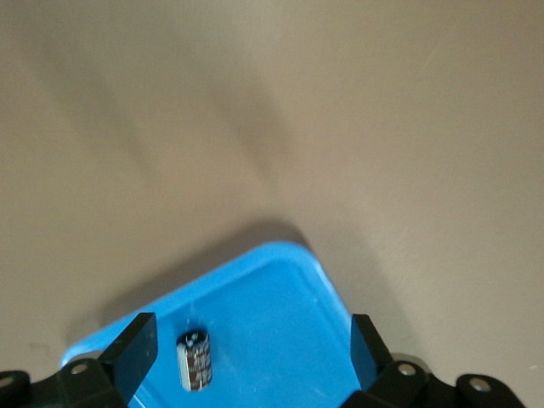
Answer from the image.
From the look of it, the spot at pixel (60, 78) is twenty-six centimetres from the camera.
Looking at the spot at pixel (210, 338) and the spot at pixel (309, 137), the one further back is the spot at pixel (210, 338).
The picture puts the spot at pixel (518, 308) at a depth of thirty centimetres.
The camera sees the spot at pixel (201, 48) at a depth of twenty-five centimetres.
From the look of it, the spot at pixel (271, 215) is twenty-nine centimetres from the camera.
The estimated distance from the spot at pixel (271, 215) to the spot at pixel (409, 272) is thirteen centimetres.
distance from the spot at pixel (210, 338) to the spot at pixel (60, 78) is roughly twenty-six centimetres
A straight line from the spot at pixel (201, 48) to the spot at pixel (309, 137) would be eleven centimetres long.
